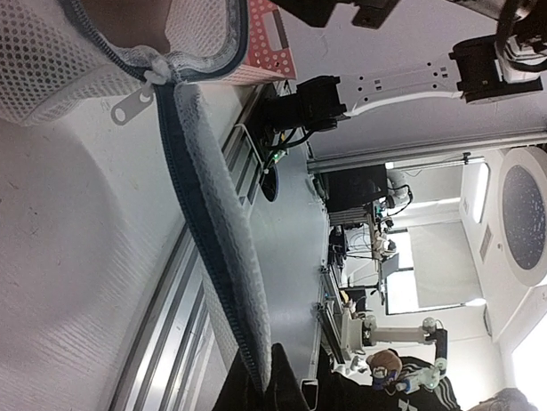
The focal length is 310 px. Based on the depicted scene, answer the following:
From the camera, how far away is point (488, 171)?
11.921ft

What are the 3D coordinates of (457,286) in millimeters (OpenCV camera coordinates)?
(3050, 1334, 4288)

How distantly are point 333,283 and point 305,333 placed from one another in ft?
0.877

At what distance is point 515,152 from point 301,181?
3214 mm

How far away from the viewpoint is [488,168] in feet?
11.904

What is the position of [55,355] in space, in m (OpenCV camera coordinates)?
(-0.138, 0.097, 0.143)

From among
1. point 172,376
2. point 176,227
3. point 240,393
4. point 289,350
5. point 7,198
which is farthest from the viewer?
point 289,350

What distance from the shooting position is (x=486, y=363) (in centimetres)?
326.5

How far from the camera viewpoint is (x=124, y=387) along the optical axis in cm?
18.5

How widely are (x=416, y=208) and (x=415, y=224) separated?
39.7 centimetres

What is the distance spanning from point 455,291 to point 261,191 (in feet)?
16.511

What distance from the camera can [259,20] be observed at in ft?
1.599

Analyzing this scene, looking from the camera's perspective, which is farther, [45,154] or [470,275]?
[470,275]

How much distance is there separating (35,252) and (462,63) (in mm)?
521

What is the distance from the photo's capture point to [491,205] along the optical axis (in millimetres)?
3661

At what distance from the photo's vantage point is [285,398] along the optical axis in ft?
0.205

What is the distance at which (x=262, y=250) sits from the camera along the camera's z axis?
0.470m

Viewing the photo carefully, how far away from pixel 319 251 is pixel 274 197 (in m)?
0.358

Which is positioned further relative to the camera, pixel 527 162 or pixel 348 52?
pixel 527 162

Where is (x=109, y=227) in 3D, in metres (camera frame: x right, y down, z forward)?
(-0.125, 0.017, 0.209)

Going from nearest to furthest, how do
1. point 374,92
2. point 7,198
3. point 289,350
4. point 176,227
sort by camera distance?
point 7,198
point 176,227
point 374,92
point 289,350

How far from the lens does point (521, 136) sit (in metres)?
0.617
